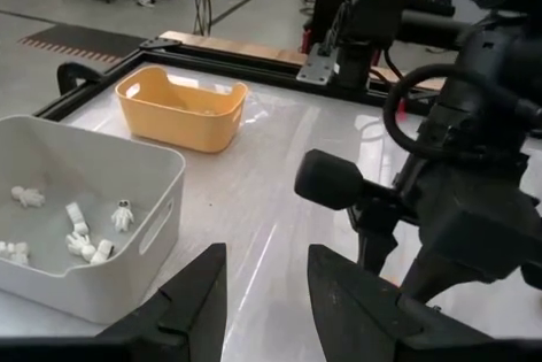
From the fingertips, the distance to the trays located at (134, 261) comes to 177 millimetres.
